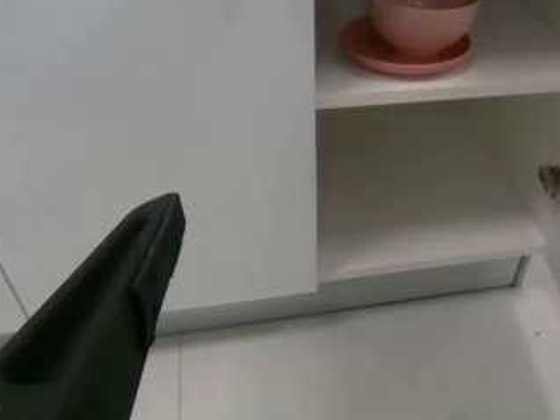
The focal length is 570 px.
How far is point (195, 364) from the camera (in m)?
0.83
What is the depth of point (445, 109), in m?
1.10
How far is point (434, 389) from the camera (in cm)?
82.4
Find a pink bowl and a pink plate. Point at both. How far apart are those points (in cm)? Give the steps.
Pink bowl: at (426, 13), depth ≈ 65.3 cm
Pink plate: at (368, 48), depth ≈ 69.8 cm
Difference across the image ≈ 7.0 cm
Depth difference = 69.8 - 65.3 = 4.5 cm
Straight-line distance = sqrt(difference across the image^2 + depth difference^2) = sqrt(7.0^2 + 4.5^2) = 8.3 cm
